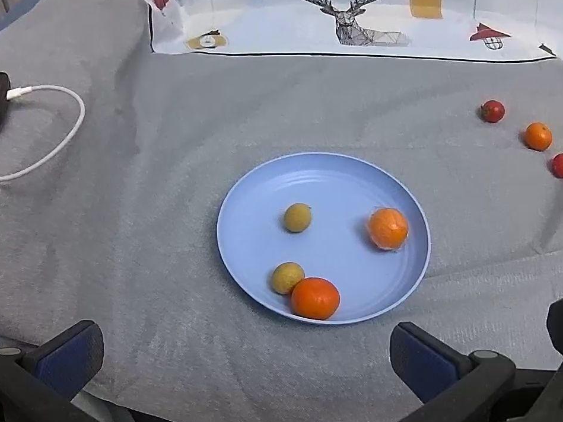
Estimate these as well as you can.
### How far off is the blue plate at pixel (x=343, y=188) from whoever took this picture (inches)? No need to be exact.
About 17 inches

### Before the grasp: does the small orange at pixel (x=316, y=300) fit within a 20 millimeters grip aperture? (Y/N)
N

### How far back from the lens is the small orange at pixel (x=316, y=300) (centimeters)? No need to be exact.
About 34 centimeters

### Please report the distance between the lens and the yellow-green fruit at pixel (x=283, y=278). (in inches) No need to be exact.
About 14 inches

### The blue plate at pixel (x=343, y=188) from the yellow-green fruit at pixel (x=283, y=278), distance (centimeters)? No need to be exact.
About 13 centimeters

